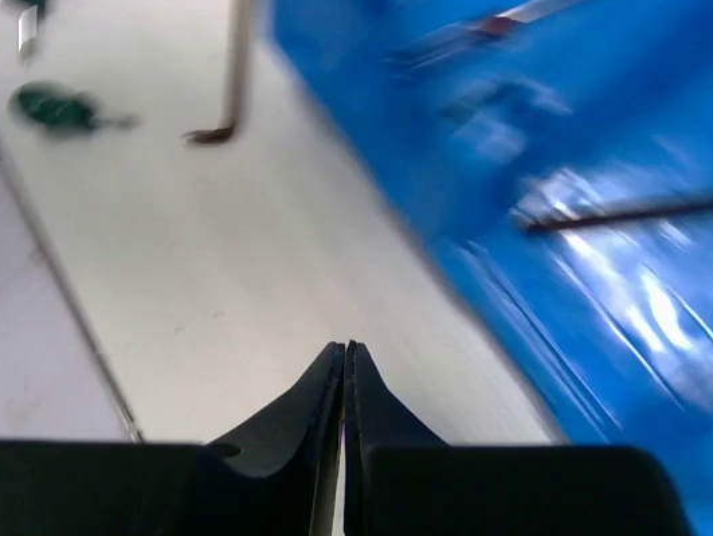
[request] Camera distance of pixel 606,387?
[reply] About 281mm from the camera.
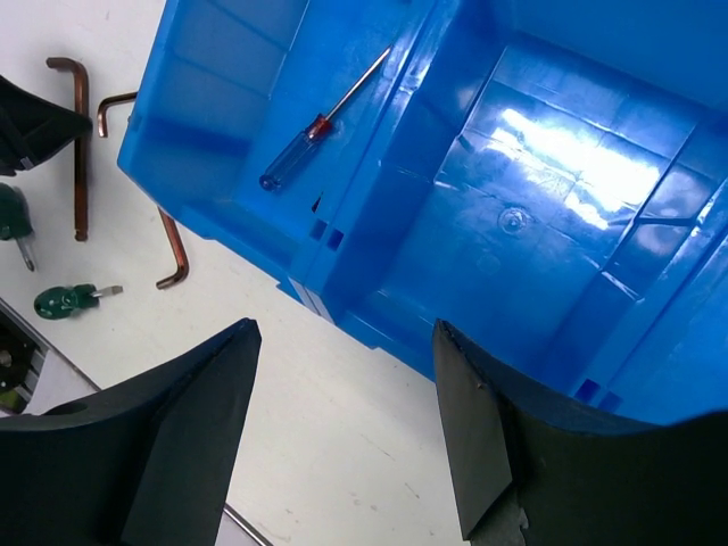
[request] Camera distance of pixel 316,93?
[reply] About 342mm from the camera.
